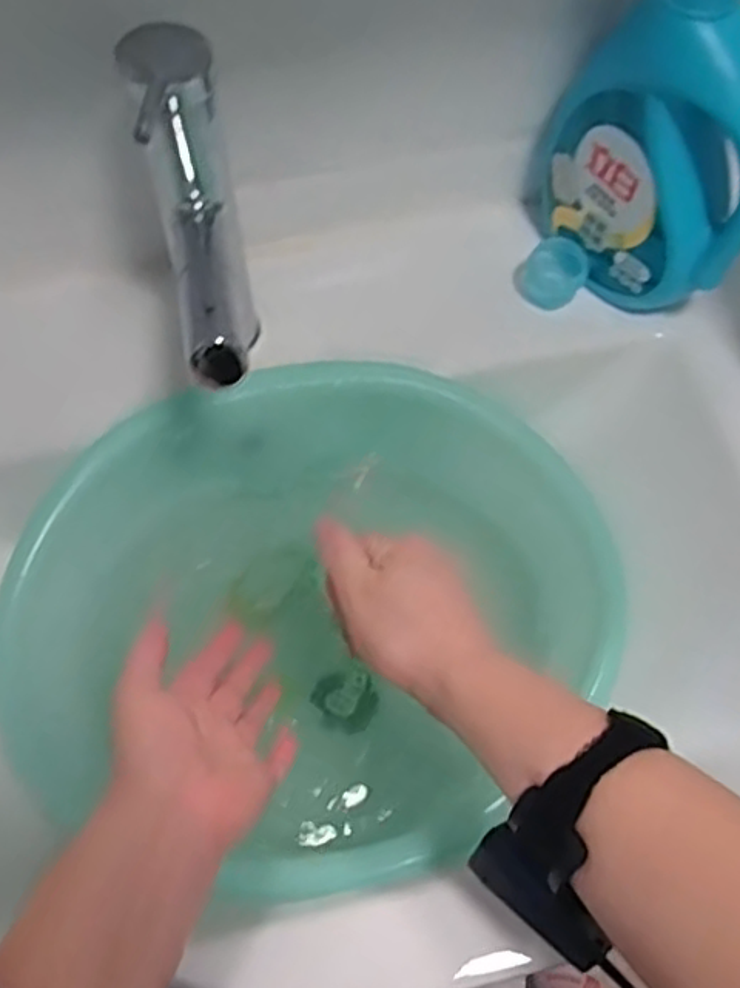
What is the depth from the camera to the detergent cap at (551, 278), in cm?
60.7
